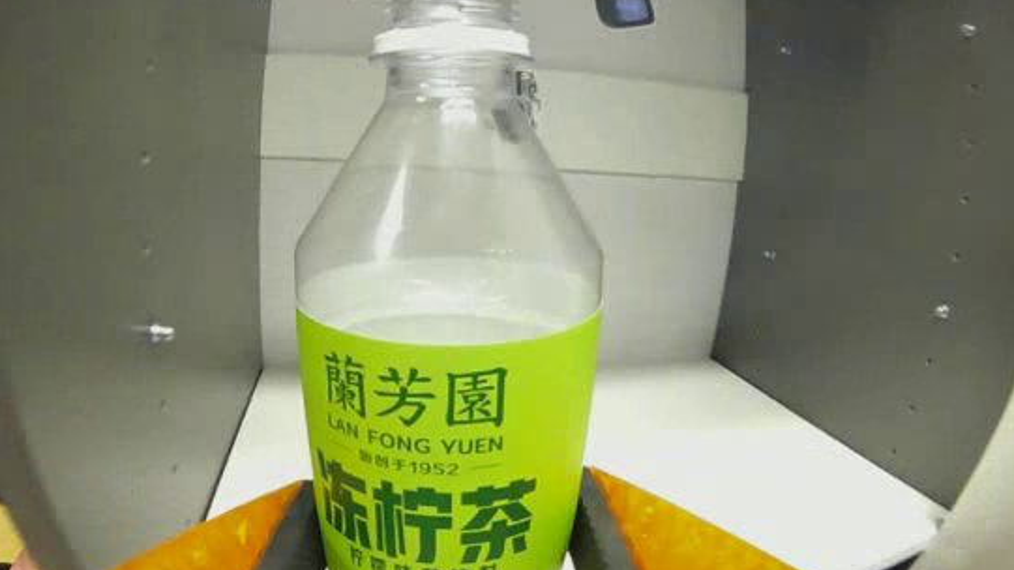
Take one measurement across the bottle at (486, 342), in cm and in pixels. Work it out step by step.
True size ≈ 5.4 cm
Endpoints: (298, 342), (596, 342)
Size in pixels = 596 - 298 = 298 px
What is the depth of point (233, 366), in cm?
31.4
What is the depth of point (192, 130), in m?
0.230
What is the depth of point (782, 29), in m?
0.374
